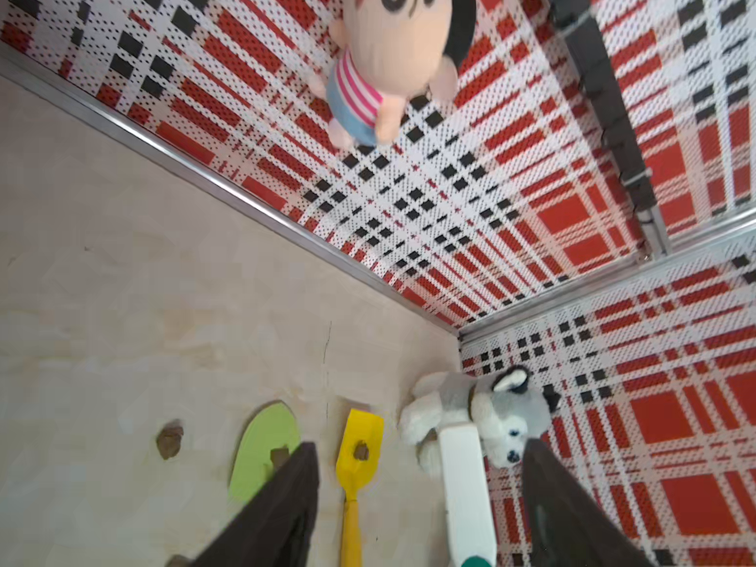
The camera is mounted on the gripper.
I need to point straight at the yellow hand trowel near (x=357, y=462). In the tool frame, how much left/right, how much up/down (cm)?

Move 8.3 cm to the left and 32.9 cm down.

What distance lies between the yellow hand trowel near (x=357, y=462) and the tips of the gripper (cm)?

Looks like 40.8 cm.

